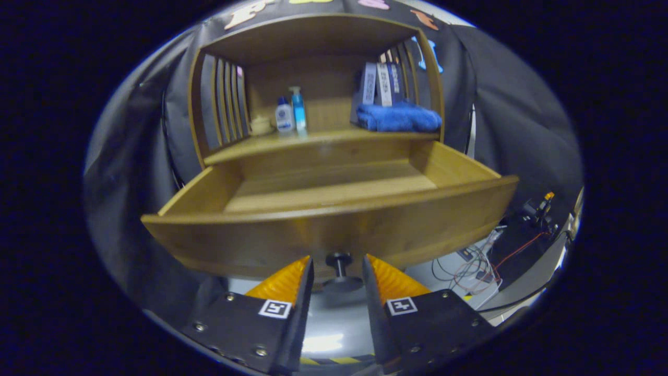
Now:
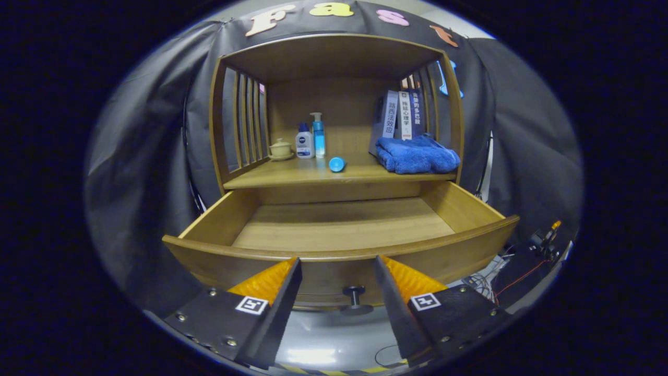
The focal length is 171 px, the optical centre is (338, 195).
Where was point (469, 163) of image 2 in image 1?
[451, 133]
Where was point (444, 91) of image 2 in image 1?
[423, 65]
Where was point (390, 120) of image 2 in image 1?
[369, 88]
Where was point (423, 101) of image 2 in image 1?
[402, 74]
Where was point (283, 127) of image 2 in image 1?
[262, 105]
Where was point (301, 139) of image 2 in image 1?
[281, 112]
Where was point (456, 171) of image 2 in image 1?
[439, 131]
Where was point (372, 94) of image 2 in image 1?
[351, 69]
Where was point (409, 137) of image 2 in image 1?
[389, 103]
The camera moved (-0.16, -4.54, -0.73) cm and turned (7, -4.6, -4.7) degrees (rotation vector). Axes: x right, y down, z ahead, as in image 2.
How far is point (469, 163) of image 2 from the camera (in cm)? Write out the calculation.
In image 1: (451, 133)
Lens distortion: too large to triangulate
Estimated depth ≈ 72.8 cm
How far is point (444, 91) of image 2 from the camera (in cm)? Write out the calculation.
In image 1: (423, 65)
Lens distortion: too large to triangulate
Estimated depth ≈ 54.3 cm
